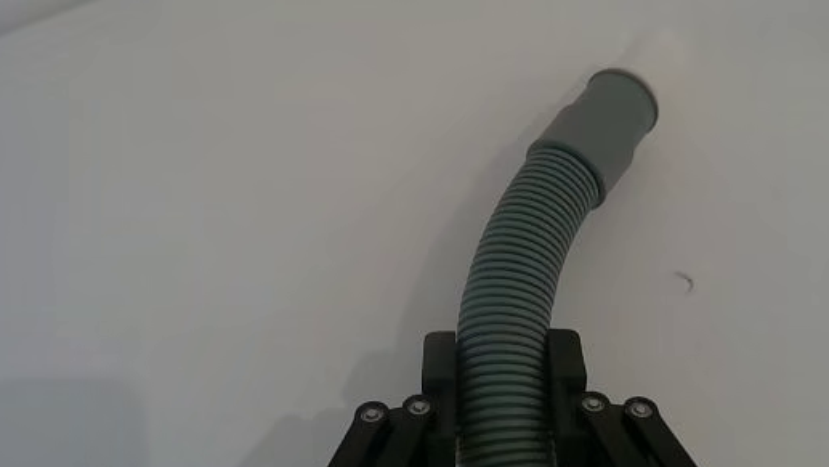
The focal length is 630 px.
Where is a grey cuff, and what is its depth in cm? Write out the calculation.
Pixel: (606, 124)
Opposite edges: (571, 103), (632, 158)
Span in the image = sqrt((632 - 571)^2 + (158 - 103)^2) = 82 px
Real span ≈ 2.5 cm
Distance = focal length * real span / span in the image = 630 * 2.5 / 82 = 19.2 cm
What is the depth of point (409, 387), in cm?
19.5
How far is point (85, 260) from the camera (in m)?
0.218
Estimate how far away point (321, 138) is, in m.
0.241
